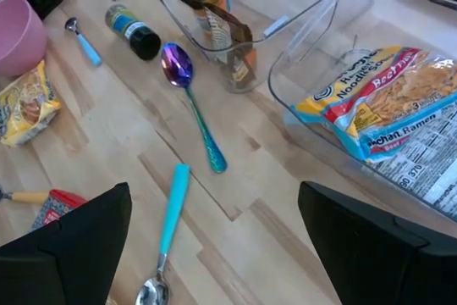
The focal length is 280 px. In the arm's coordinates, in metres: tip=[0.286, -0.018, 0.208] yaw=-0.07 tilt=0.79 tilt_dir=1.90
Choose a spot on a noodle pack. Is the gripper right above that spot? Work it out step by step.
Noodle pack: pixel (388, 97)
Where the gripper would land: (279, 232)
Error right in the picture ≈ 0.112 m
Error up in the picture ≈ 0.113 m
Picture right, in the arm's axes = (cos(yaw), sin(yaw)) = (cos(-0.07), sin(-0.07)) = (0.998, -0.070)
Picture up, in the arm's axes = (-sin(yaw), cos(yaw)) = (0.070, 0.998)
Move = error right * picture right + error up * picture up = 0.112 * (0.998, -0.070) + 0.113 * (0.070, 0.998) = (0.120, 0.105) m
Target = tip + move = (0.286, -0.018) + (0.120, 0.105) = (0.406, 0.087) m
Length of the move = sqrt(0.120^2 + 0.105^2) = 0.159 m
Lined up (within 0.02 m)? 0.159 >= 0.02, so no
